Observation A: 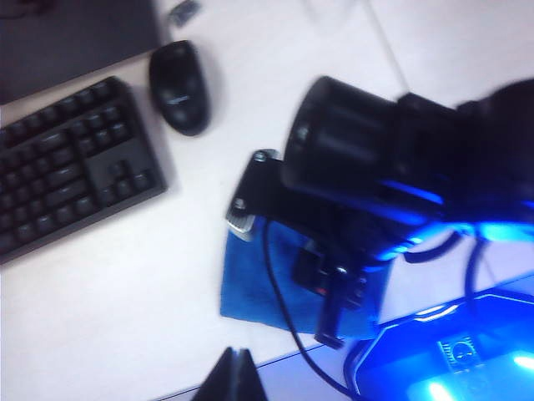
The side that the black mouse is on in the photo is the left.
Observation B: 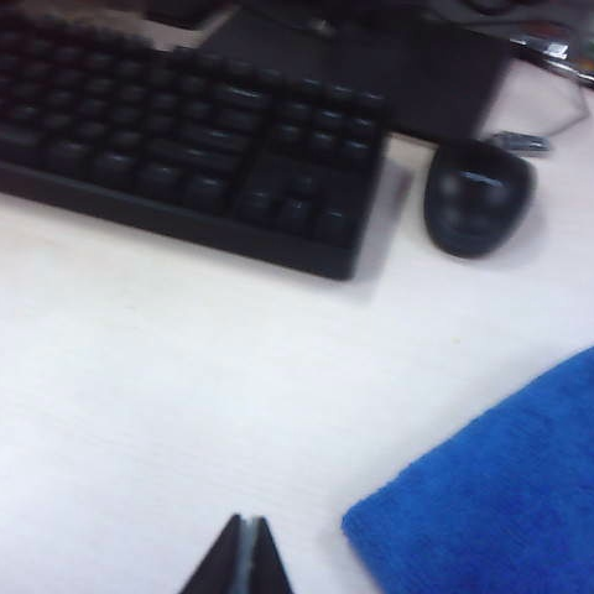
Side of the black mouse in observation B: right.
